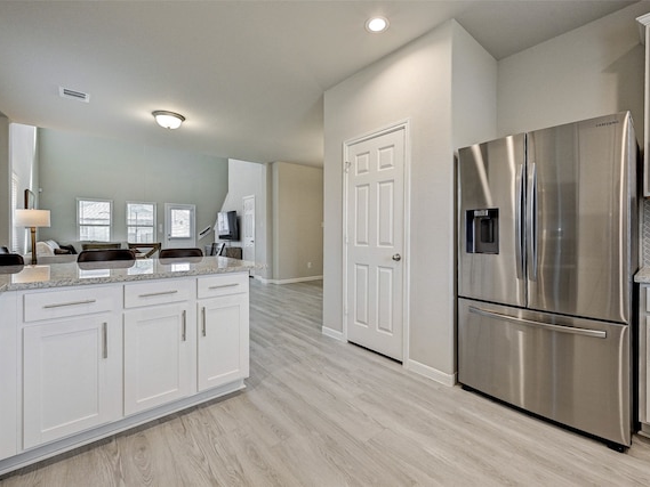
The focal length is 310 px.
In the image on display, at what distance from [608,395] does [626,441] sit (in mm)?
226

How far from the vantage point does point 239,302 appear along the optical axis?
7.16 ft

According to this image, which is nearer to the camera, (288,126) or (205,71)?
(205,71)

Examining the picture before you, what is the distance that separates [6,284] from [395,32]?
2.92 metres

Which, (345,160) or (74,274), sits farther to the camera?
(345,160)

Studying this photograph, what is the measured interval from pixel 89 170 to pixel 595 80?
1189cm

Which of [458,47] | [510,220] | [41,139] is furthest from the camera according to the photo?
[41,139]

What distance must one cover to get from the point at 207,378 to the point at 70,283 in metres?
0.97

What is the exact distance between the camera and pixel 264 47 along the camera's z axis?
274cm

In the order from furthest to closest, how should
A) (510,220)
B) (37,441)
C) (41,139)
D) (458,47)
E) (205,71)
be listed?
(41,139)
(205,71)
(458,47)
(510,220)
(37,441)

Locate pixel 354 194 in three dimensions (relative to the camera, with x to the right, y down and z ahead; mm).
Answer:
(305, -496, 3151)

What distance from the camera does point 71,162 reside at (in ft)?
31.3

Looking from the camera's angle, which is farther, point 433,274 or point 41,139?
point 41,139

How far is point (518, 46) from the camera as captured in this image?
8.44 ft

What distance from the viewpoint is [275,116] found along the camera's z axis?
4.35 meters

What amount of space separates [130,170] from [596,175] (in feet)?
38.9

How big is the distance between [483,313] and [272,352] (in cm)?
189

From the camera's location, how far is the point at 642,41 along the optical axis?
1991 millimetres

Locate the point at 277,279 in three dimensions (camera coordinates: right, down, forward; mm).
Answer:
(-1047, 808, 6945)

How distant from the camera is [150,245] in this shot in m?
8.66

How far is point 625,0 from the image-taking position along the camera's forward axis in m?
2.03

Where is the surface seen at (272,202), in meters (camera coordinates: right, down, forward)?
(-1.18, -0.93, 7.12)

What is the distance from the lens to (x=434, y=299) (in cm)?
242
